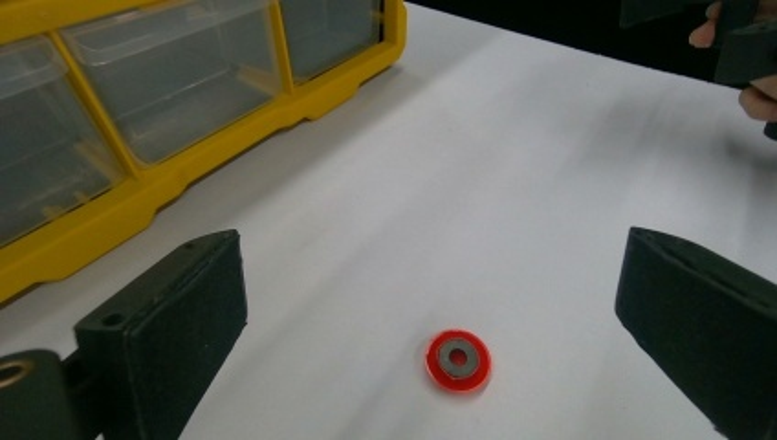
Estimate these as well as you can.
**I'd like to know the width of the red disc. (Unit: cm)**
2.8 centimetres.

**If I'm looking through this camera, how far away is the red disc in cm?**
17.9 centimetres.

